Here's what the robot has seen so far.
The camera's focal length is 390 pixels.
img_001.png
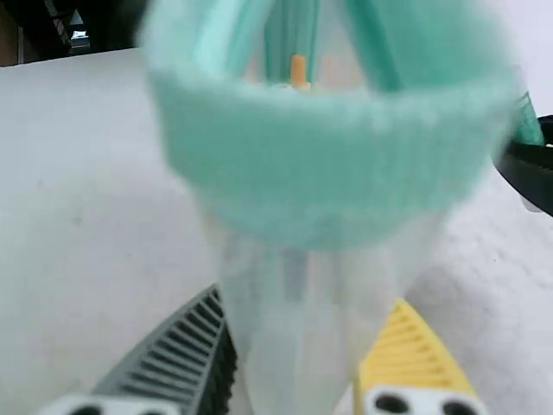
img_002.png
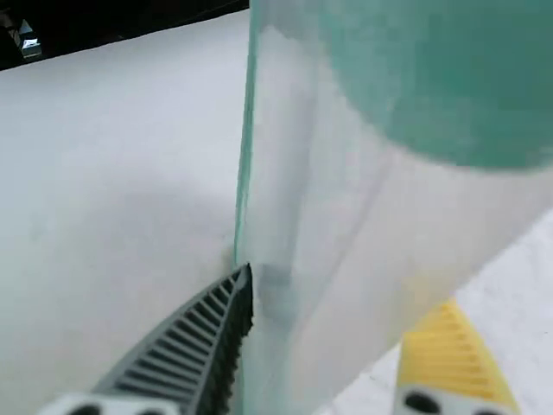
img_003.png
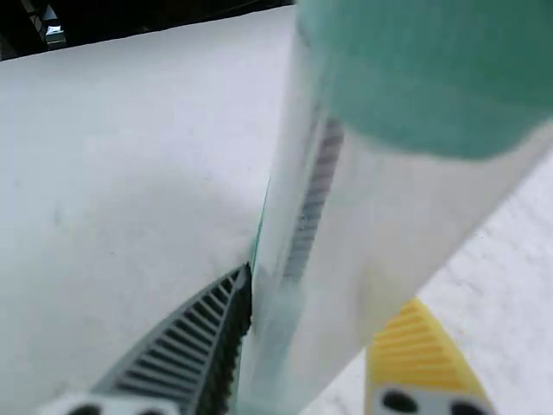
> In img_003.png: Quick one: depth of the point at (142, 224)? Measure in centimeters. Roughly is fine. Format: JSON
{"result_cm": 27}
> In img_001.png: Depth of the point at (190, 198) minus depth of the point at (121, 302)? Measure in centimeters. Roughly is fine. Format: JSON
{"result_cm": 5}
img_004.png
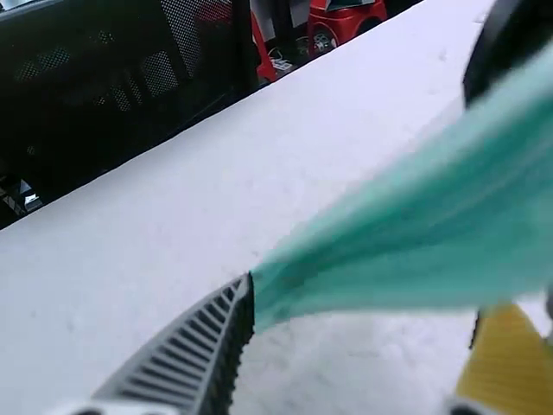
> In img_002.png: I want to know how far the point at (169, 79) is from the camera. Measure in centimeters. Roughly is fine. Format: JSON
{"result_cm": 37}
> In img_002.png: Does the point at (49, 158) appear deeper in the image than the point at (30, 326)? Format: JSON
{"result": true}
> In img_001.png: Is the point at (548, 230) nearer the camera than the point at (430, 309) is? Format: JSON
{"result": false}
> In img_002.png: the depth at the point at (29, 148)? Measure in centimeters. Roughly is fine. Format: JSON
{"result_cm": 33}
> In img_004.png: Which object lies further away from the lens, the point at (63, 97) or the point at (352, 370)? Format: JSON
{"result": "point at (63, 97)"}
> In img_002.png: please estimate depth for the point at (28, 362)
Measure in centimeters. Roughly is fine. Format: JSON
{"result_cm": 22}
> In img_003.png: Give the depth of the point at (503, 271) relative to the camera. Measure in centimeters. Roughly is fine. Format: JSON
{"result_cm": 25}
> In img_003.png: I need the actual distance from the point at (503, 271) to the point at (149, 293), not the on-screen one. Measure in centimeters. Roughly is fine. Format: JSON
{"result_cm": 22}
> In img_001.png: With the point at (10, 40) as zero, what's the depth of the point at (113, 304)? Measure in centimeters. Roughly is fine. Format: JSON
{"result_cm": -77}
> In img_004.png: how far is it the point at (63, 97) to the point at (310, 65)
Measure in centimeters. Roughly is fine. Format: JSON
{"result_cm": 35}
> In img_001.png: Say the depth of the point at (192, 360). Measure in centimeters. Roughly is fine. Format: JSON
{"result_cm": 9}
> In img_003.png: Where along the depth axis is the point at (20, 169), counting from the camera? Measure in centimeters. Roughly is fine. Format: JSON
{"result_cm": 30}
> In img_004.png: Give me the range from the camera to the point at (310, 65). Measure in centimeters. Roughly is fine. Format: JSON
{"result_cm": 59}
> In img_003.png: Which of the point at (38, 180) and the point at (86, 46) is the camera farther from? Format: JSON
{"result": "point at (86, 46)"}
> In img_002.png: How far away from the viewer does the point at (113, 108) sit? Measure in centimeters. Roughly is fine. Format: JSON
{"result_cm": 35}
